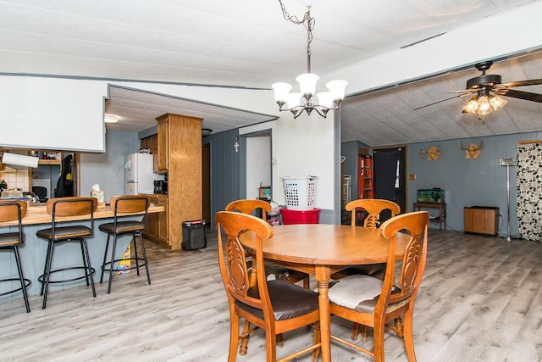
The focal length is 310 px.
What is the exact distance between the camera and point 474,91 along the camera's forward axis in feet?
10.7

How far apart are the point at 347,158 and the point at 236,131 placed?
10.7ft

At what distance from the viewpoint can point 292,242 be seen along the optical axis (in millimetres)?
2047

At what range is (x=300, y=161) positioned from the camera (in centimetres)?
489

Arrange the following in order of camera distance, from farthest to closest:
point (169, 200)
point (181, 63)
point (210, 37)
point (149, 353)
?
1. point (169, 200)
2. point (181, 63)
3. point (210, 37)
4. point (149, 353)

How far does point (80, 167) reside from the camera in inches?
248

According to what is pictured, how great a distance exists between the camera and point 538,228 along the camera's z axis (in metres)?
5.93

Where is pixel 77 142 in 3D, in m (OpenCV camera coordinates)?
(-2.17, -0.43, 3.43)

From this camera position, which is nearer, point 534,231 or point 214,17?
point 214,17

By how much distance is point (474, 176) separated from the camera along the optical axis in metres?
6.82

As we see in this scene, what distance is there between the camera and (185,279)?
3.60 meters

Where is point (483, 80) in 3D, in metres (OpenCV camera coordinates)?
(2.12, -0.99, 3.04)

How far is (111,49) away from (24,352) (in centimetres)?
243

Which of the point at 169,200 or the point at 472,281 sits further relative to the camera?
the point at 169,200

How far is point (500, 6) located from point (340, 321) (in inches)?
115

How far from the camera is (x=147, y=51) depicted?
111 inches

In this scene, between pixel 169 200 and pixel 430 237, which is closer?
pixel 169 200

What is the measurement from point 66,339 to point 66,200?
47.9 inches

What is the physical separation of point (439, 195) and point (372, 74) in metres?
4.63

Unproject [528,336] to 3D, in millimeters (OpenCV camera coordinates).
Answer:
(1917, 1158, 2271)

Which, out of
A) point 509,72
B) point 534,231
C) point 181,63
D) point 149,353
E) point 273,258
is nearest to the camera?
point 273,258

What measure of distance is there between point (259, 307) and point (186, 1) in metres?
2.02

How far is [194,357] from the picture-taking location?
2.02m
